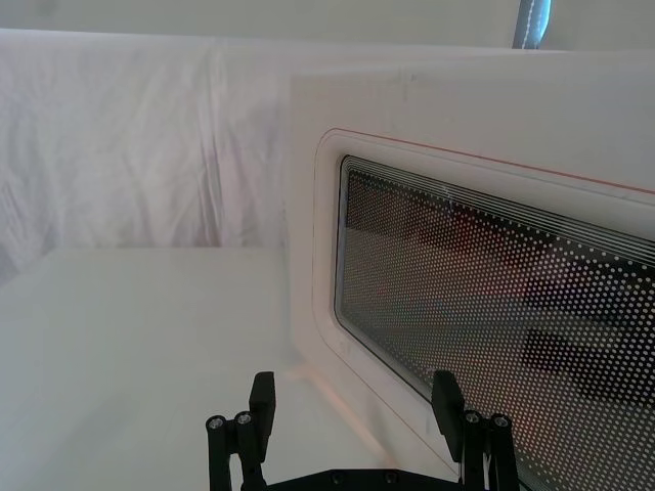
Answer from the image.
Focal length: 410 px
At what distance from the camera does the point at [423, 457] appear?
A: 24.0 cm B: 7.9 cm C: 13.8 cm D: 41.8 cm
A
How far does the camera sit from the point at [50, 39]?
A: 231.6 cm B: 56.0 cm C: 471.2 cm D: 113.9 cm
B
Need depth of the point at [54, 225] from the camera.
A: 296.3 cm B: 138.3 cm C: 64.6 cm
C
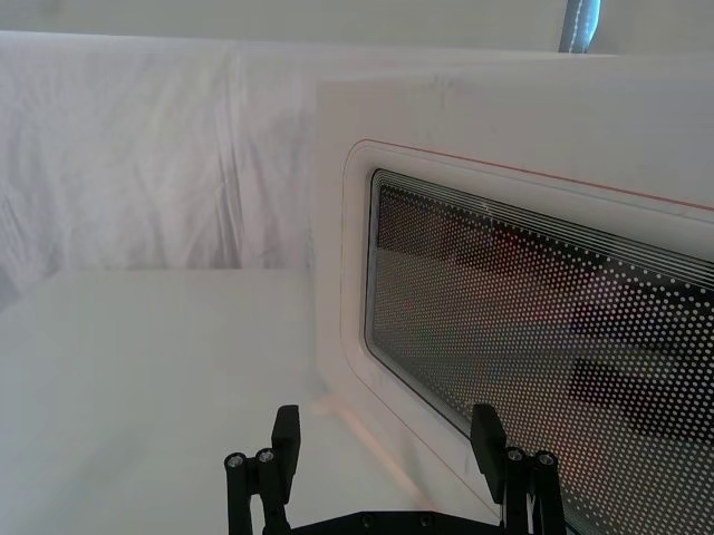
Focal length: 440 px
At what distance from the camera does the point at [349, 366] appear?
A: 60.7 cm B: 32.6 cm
B
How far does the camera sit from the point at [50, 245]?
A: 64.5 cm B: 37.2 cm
A
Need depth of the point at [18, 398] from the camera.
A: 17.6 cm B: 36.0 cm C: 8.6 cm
B
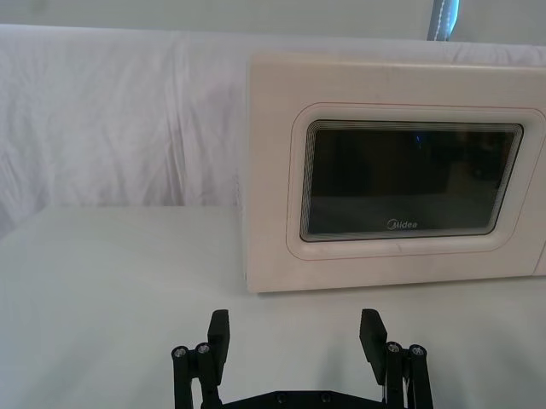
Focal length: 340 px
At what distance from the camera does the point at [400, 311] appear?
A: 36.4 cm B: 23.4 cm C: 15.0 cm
A
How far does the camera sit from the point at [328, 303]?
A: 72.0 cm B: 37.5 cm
B
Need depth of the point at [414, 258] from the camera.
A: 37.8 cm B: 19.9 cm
A
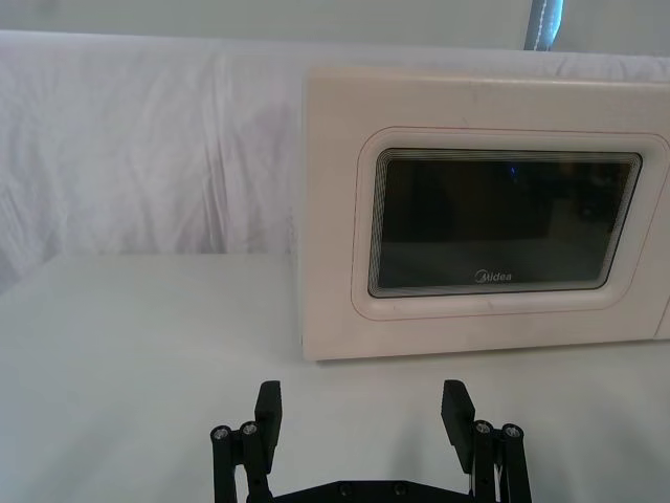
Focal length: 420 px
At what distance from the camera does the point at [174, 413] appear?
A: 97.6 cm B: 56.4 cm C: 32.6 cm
C
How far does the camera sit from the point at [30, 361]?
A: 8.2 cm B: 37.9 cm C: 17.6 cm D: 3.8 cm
B
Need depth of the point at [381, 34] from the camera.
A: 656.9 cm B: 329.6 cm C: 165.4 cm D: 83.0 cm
D
